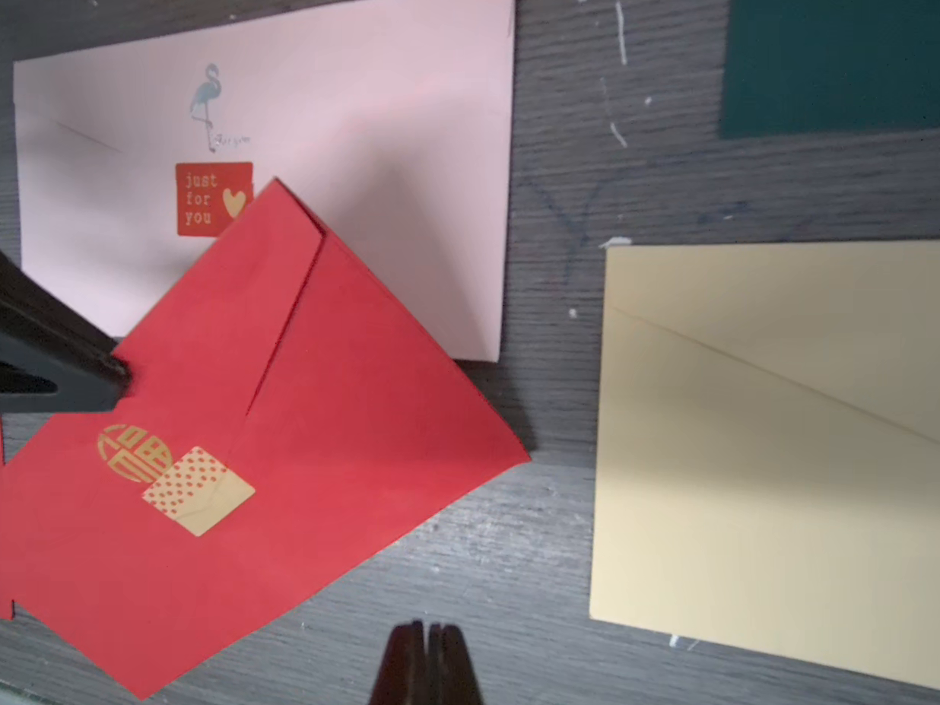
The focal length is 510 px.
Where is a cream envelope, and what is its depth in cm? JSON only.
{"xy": [841, 453], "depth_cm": 14.0}
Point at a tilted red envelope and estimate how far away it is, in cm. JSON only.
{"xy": [287, 414], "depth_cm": 15.3}
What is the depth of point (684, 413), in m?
0.151
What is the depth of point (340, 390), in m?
0.150
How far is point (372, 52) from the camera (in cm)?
17.1
